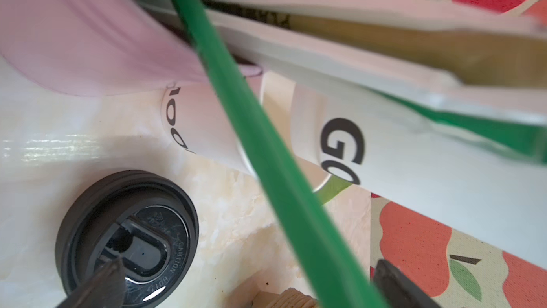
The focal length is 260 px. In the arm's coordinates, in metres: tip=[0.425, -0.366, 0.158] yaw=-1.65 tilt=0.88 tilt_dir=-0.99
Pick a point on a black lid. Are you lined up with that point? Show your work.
Black lid: pixel (131, 219)
Spot straight below the gripper: (133, 212)
Error right in the image ≈ -0.001 m
Error up in the image ≈ -0.004 m
Image right, in the arm's axes = (cos(yaw), sin(yaw)) = (cos(-1.65), sin(-1.65)) = (-0.079, -0.997)
Image up, in the arm's axes = (-sin(yaw), cos(yaw)) = (0.997, -0.079)
Move = error right · image right + error up · image up = -0.001 · (-0.079, -0.997) + (-0.004) · (0.997, -0.079) = (-0.004, 0.001) m
New position = tip + move = (0.425, -0.366) + (-0.004, 0.001) = (0.421, -0.365) m
Length of the move = √((-0.004)² + 0.001²) = 0.004 m
Lined up (within 0.02 m)? 0.004 < 0.02, so yes
